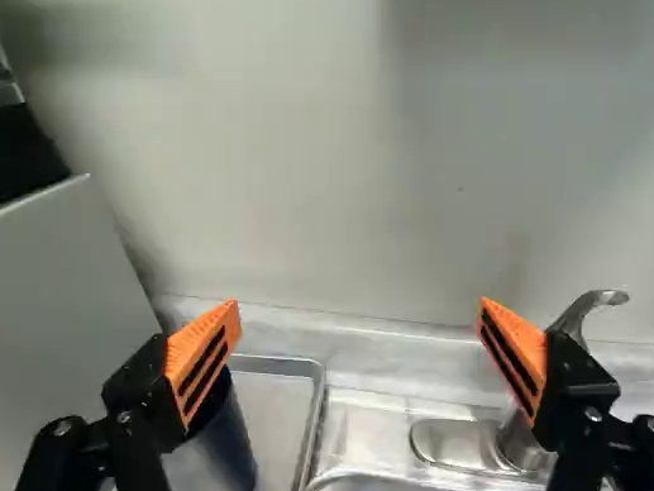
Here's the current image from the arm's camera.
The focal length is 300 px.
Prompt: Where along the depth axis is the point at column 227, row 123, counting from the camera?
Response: ~34 centimetres.

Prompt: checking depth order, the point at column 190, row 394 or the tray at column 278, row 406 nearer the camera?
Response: The point at column 190, row 394.

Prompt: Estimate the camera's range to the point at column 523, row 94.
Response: ~26 centimetres.

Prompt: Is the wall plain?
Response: Yes, the wall is plain, with only soft shadows and faint marks on it.

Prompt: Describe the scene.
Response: A gripper with two orange and black fingers is held over a metal sink area in front of a plain, pale wall. A metal faucet is on the right, while a shallow metal tray and a dark cylindrical container are on the left. A flat grey panel stands at the left edge.

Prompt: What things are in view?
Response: A faucet, a metal tray, a dark cylindrical container, a grey panel, a plain wall and two orange and black gripper fingers are in view.

